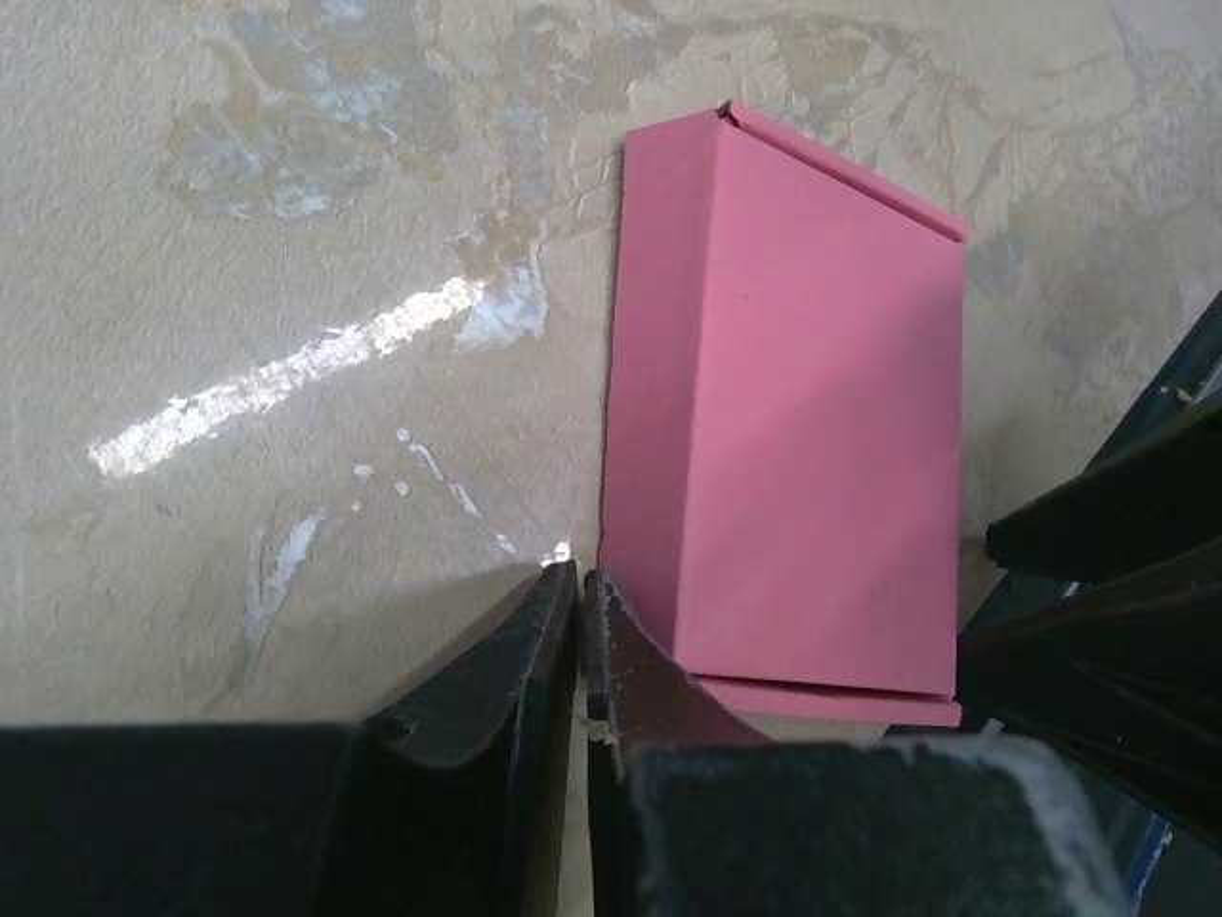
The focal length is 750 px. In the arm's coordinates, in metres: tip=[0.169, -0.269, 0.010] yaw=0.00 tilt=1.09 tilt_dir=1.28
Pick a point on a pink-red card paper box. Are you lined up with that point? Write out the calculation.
Pink-red card paper box: pixel (783, 476)
Going straight down, the gripper lands at: (567, 588)
Offset right in the image ≈ 0.037 m
Offset up in the image ≈ 0.022 m
Image right, in the arm's axes = (cos(yaw), sin(yaw)) = (cos(0.00), sin(0.00)) = (1.000, 0.000)
Image up, in the arm's axes = (-sin(yaw), cos(yaw)) = (0.000, 1.000)
Move = offset right × image right + offset up × image up = 0.037 × (1.000, 0.000) + 0.022 × (0.000, 1.000) = (0.037, 0.022) m
Target = tip + move = (0.169, -0.269) + (0.037, 0.022) = (0.206, -0.247) m
Distance to move = √(0.037² + 0.022²) = 0.043 m
Lined up (within 0.02 m)? 0.043 ≥ 0.02, so no
